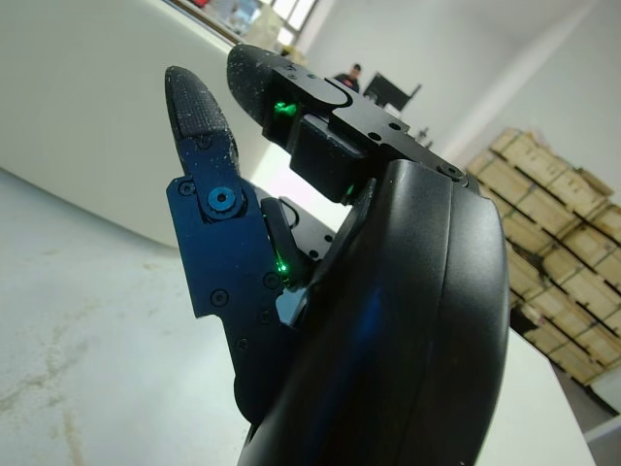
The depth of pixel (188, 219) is 75 mm.
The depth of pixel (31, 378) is 134 mm.
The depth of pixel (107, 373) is 153 mm.
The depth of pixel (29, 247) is 178 mm.
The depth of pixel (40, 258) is 176 mm.
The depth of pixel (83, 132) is 198 mm.
